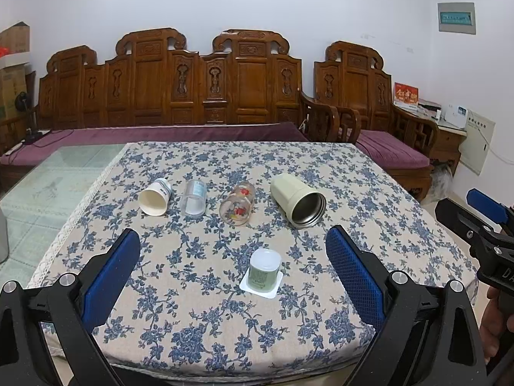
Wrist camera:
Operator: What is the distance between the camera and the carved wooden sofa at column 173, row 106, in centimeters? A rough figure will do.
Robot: Approx. 153 centimeters
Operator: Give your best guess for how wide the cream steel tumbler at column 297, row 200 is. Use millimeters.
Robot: Approx. 82 millimeters
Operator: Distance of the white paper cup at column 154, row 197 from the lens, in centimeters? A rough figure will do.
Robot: Approx. 51 centimeters
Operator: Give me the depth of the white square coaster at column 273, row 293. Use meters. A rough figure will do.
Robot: Approx. 0.35 meters
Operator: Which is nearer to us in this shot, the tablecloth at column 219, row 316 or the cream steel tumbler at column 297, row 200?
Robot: The tablecloth
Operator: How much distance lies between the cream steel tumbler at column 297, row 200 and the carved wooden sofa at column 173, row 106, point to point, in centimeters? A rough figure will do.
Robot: Approx. 128 centimeters
